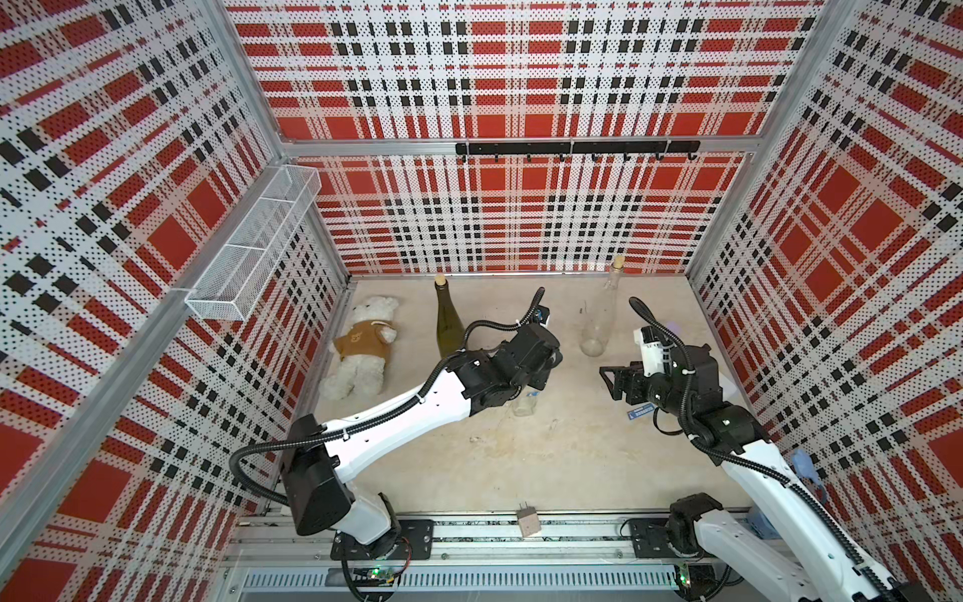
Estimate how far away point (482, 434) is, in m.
0.890
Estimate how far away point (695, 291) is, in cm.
124.7
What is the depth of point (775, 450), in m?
0.500
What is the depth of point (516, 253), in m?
1.245
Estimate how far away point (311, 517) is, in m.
0.418
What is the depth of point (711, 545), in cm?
60.6
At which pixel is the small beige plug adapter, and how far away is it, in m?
(529, 522), 0.753 m
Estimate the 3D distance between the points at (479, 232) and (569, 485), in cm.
75.8
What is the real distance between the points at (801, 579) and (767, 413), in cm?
54.1
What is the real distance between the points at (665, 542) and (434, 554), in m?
0.467
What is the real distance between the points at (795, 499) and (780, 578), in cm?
13.6
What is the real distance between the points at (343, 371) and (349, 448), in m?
0.577
